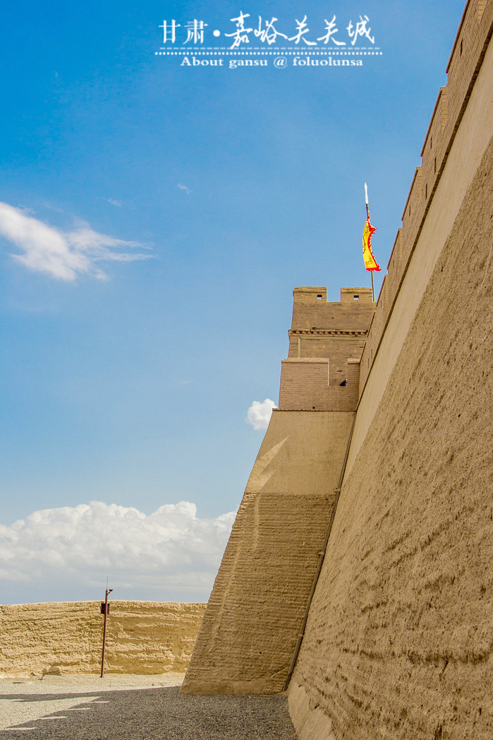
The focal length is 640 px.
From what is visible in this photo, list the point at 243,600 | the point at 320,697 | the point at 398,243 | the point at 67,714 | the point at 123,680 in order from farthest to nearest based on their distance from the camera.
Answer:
the point at 123,680 > the point at 243,600 > the point at 67,714 > the point at 398,243 > the point at 320,697

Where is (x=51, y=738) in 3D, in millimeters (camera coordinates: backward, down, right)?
(-7039, 4071, -2156)

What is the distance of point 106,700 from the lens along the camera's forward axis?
36.4 feet

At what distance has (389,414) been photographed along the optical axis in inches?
228

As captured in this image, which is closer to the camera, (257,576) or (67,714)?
(67,714)

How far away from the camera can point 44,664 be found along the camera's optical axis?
16481 mm

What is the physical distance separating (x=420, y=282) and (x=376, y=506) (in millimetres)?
2058

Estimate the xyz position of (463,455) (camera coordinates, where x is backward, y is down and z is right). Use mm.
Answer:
(-2679, 357, 909)

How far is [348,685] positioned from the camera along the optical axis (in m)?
4.36

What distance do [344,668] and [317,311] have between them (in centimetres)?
1534

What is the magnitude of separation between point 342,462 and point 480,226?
10455mm

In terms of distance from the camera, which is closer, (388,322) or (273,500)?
(388,322)

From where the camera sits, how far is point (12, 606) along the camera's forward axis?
16.7 m

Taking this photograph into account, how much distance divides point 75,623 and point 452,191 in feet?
51.9

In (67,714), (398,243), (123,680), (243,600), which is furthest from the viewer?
(123,680)

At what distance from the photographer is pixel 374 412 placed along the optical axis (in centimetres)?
807

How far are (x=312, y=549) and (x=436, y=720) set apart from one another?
10.3 meters

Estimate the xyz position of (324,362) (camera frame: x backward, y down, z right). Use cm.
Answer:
(-1526, -17, 187)

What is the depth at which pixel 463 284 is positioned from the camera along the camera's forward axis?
3.57 m

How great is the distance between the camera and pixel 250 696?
10.9 meters

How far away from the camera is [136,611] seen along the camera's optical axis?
17275 millimetres

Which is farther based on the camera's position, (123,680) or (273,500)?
(123,680)

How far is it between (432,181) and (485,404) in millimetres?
3643
